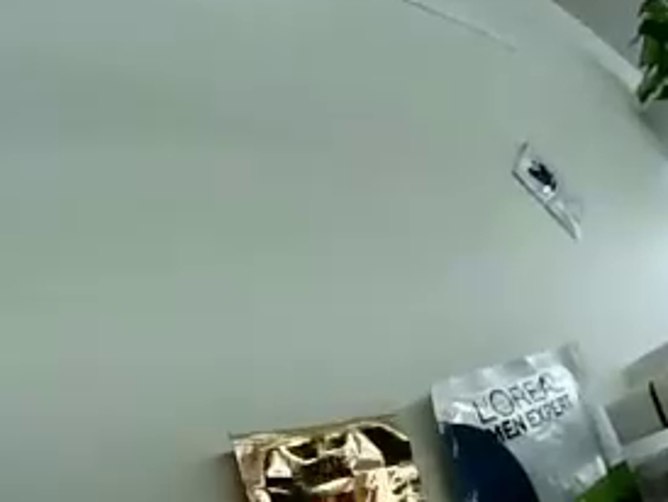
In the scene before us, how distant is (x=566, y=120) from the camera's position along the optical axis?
47.5 cm

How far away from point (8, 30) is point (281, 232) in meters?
0.157

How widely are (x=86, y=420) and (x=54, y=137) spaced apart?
0.103 metres

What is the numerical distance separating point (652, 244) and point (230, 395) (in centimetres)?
44.6

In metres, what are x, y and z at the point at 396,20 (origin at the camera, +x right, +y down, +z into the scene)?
(0.053, -0.186, 0.383)

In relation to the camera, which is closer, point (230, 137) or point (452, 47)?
point (230, 137)

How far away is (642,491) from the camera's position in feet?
0.690

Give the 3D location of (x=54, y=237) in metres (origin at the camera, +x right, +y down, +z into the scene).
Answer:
(-0.083, -0.007, 0.139)

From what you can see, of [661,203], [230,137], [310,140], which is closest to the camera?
[230,137]

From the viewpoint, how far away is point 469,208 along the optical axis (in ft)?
0.857

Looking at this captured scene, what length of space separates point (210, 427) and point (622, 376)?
242mm

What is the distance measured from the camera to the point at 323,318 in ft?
0.561

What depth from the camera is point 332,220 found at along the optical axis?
0.202m

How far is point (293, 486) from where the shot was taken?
0.421ft

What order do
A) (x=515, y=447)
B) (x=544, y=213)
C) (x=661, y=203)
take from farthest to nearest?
(x=661, y=203), (x=544, y=213), (x=515, y=447)

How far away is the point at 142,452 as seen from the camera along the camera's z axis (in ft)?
0.384

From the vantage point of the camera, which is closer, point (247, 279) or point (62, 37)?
point (247, 279)

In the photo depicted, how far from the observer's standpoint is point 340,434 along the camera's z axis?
0.480 ft

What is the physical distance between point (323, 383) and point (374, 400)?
0.019 meters

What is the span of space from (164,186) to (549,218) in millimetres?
241

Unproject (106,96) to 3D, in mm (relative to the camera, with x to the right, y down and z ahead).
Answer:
(-87, -65, 184)

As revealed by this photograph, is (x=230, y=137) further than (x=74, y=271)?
Yes

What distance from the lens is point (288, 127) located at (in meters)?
0.224
